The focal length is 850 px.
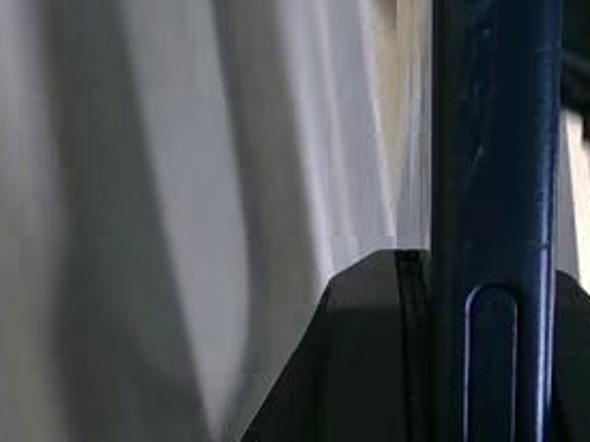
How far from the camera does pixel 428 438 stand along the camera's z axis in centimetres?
6.4

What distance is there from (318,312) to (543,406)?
2.4 cm

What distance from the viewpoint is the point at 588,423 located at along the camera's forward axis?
6.4 centimetres

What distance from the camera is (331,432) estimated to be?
65mm

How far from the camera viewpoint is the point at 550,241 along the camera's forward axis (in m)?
0.06

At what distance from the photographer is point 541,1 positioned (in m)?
0.06

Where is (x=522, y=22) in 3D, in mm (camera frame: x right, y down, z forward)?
(16, -14, 59)

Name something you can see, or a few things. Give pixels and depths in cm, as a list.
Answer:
- phone (500, 9): 5.9 cm

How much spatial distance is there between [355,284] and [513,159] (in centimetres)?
2.6

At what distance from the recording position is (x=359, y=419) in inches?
2.58

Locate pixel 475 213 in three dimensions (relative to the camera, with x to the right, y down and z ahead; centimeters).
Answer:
(1.3, -0.1, 6.0)

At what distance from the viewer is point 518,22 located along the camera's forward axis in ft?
0.19

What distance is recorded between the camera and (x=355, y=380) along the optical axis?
69 mm
